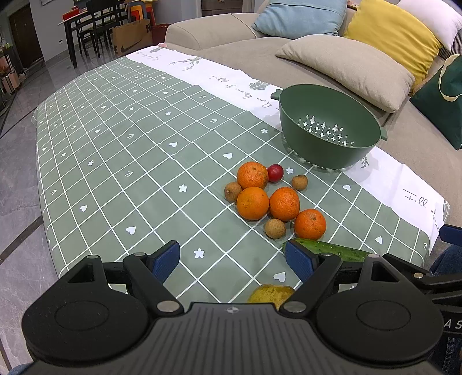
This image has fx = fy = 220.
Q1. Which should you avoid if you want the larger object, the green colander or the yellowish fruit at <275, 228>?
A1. The yellowish fruit.

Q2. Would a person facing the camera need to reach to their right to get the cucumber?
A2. No.

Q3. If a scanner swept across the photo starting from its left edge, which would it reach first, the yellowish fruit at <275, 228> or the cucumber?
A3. The yellowish fruit.

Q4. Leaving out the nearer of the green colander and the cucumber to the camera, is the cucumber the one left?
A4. No.

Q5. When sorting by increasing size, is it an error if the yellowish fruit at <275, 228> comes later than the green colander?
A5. Yes.

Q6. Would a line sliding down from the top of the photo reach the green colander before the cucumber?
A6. Yes.

